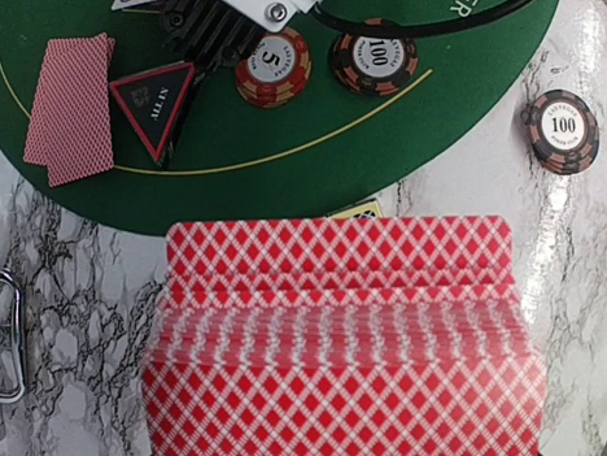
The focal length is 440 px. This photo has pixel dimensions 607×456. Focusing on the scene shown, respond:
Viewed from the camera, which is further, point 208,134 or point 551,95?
point 208,134

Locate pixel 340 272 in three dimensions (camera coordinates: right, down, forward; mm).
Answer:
(6, 7, 74)

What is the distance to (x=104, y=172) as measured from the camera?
0.253m

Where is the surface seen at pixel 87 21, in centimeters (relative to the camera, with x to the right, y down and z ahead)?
(-15.0, -13.8, 25.2)

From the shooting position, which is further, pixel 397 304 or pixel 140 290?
pixel 140 290

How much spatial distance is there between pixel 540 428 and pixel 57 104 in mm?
304

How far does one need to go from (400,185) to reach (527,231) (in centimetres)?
7.5

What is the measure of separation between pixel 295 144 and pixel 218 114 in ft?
0.157

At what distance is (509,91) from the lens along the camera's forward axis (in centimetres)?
21.1

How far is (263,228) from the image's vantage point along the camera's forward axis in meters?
0.076

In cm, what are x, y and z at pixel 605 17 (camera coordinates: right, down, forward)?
(17.9, -12.6, 19.7)

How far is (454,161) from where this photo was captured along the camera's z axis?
21.9 cm

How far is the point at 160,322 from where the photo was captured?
6.9cm

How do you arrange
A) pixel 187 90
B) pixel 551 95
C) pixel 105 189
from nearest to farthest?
pixel 551 95, pixel 187 90, pixel 105 189

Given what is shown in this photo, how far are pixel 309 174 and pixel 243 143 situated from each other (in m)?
0.041

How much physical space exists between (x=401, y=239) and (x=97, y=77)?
24.1cm

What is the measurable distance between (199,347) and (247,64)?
189 millimetres

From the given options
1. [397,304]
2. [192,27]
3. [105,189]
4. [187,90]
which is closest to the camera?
[397,304]

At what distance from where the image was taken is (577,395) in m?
0.213

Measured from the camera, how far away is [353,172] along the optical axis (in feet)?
0.743

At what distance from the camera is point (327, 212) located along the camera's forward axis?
0.755 feet

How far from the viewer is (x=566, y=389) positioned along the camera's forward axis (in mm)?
214

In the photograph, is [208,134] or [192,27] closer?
[192,27]
